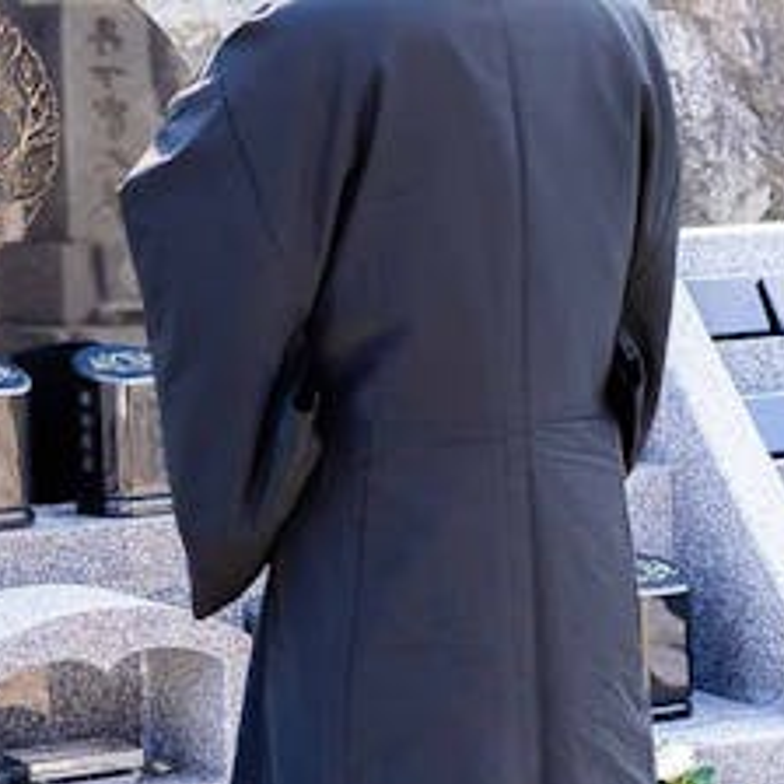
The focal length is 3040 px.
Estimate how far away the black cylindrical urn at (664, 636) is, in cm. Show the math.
Edges: (659, 557), (675, 720)
Real span ≈ 34.4 cm
Span in the image = √((675 - 659)² + (720 - 557)²) = 164 px
Depth = focal length × real span / span in the image = 3040 × 34.4 / 164 = 637.7 cm
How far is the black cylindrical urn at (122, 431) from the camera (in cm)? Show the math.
Edges: (117, 345), (122, 518)
Real span ≈ 35.7 cm
Span in the image = √((122 - 117)² + (518 - 345)²) = 173 px
Depth = focal length × real span / span in the image = 3040 × 35.7 / 173 = 627.3 cm
